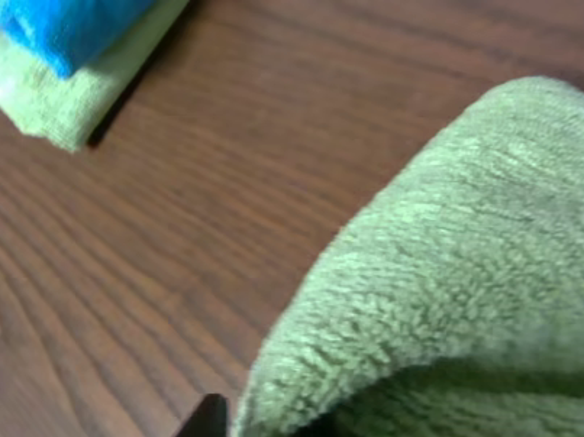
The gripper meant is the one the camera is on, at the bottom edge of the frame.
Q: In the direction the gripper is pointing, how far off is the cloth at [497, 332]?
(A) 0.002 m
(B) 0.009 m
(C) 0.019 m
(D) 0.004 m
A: (C) 0.019 m
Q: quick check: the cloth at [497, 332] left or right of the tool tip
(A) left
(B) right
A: (B) right
